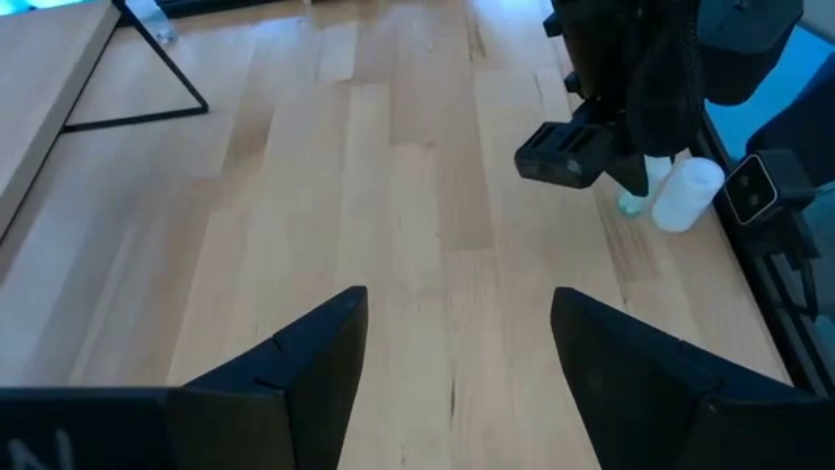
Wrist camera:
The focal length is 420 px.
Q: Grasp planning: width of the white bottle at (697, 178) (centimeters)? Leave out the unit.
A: 3.3
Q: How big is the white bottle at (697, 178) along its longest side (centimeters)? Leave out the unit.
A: 6.3
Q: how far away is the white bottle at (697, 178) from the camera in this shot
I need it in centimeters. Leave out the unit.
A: 30.5
